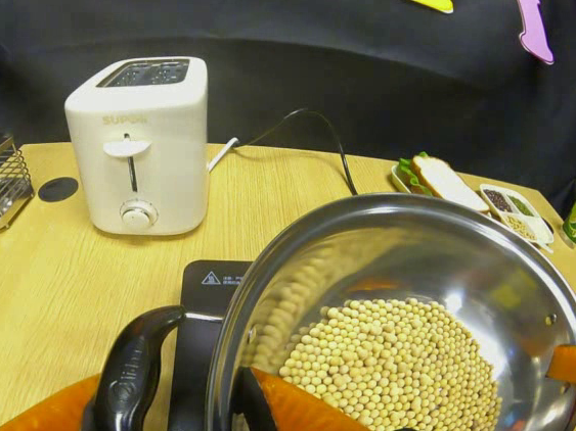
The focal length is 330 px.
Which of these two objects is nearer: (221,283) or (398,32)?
(221,283)

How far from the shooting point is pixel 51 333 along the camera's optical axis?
18.3 cm

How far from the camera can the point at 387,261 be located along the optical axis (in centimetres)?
22.9

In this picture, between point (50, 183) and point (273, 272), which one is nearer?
point (273, 272)

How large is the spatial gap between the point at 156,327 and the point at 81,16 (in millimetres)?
511

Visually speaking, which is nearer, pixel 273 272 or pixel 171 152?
pixel 273 272

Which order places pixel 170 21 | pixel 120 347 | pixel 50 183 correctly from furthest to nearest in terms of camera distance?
pixel 170 21 > pixel 50 183 > pixel 120 347

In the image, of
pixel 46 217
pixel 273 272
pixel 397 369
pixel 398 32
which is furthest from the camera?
pixel 398 32

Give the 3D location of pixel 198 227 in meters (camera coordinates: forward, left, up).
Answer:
(0.321, 0.089, -0.013)

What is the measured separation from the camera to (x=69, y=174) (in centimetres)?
34.7

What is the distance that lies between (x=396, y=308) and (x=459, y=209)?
0.313ft

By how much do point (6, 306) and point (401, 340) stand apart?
31.2cm

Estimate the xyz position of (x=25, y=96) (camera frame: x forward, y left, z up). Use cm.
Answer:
(37.6, 40.8, 24.2)

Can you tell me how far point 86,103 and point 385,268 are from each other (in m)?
0.259

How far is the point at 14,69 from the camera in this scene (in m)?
0.338

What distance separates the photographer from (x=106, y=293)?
8.97 inches

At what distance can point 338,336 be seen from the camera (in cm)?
20.0

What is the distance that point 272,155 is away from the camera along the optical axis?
481mm

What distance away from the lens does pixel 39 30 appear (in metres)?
0.315

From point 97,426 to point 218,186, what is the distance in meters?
0.338

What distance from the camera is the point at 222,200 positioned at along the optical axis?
366 mm

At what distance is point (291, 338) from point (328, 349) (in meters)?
0.027

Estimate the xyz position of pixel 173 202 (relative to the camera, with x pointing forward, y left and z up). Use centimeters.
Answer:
(26.9, 9.8, 1.3)
